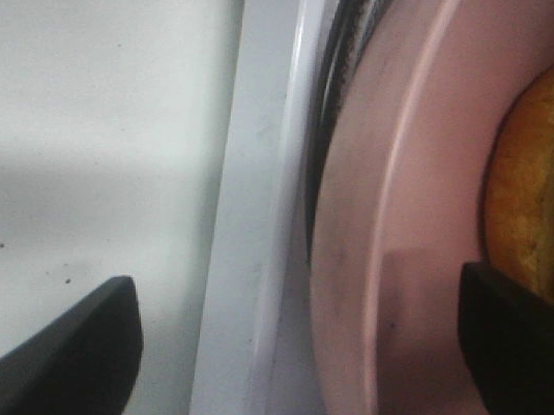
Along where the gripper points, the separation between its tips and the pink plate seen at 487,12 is 6.3 centimeters.
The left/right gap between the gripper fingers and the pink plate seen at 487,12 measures 6.0 centimeters right.
